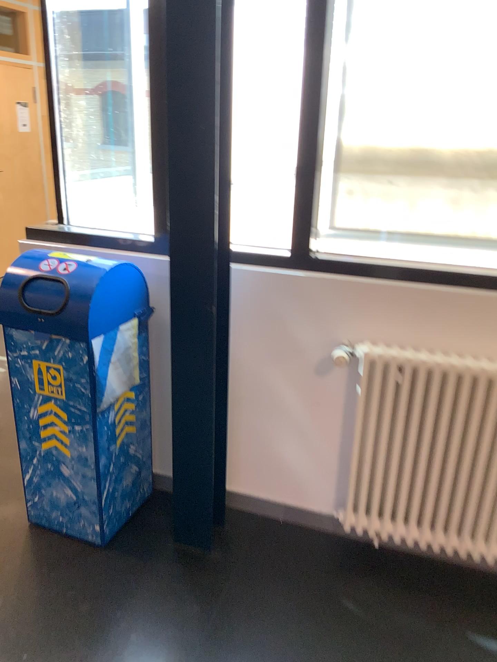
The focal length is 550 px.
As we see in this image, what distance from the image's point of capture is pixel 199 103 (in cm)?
160

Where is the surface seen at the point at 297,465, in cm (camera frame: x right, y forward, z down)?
(20, 219, 57)

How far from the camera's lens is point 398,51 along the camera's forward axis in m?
1.82

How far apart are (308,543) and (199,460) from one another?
59 cm

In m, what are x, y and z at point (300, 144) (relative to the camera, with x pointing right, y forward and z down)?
(0.18, 1.83, -0.60)

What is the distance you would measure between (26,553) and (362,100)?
2.06 metres

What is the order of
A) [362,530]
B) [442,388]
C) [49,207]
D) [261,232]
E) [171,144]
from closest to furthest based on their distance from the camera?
1. [171,144]
2. [442,388]
3. [261,232]
4. [362,530]
5. [49,207]

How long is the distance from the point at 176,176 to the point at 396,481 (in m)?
1.32

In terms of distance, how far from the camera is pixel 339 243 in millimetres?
2016

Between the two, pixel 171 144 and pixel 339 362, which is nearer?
pixel 171 144

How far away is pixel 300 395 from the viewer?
2.09 meters

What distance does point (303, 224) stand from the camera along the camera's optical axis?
1896mm

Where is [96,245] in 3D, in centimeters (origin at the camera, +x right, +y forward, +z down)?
(-61, 221, -31)

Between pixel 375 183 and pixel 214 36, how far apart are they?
0.74 metres

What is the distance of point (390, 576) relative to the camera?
6.65 feet

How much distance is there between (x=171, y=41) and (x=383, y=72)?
28.9 inches

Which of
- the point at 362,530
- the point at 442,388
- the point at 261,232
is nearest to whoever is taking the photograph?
the point at 442,388

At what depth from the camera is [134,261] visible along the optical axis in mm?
2094

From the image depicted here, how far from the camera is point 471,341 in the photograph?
180cm

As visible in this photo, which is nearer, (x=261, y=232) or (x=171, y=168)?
(x=171, y=168)

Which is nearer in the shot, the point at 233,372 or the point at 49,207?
the point at 233,372

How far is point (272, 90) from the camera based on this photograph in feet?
5.91

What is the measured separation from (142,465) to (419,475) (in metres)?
1.11
